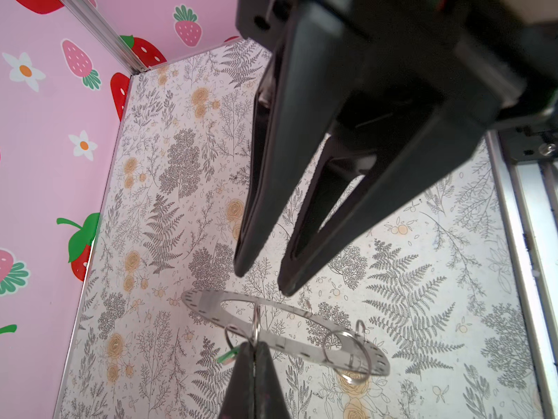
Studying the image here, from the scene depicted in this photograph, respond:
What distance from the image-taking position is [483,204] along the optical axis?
1.087ft

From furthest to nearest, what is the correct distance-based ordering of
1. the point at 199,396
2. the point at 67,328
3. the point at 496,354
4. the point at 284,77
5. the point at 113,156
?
the point at 113,156, the point at 67,328, the point at 199,396, the point at 496,354, the point at 284,77

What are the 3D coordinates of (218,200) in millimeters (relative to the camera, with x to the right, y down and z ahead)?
(-117, -13, 432)

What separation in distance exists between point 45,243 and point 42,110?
251 millimetres

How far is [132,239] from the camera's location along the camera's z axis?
45.7 centimetres

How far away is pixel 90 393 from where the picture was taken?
14.96 inches

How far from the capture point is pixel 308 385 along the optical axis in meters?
0.311

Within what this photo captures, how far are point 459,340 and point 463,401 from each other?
5.8cm

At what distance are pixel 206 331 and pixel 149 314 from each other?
0.406ft

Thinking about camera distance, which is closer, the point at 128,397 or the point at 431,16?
the point at 431,16

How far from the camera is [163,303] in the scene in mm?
398

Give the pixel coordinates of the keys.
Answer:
(229, 356)

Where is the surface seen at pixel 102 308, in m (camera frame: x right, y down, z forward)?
(-0.356, 0.186, 0.427)

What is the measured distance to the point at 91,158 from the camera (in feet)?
1.708

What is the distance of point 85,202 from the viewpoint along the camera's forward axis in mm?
499

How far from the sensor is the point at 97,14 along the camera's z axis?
21.11 inches

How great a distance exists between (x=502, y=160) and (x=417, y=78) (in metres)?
0.371

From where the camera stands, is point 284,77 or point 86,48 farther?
point 86,48
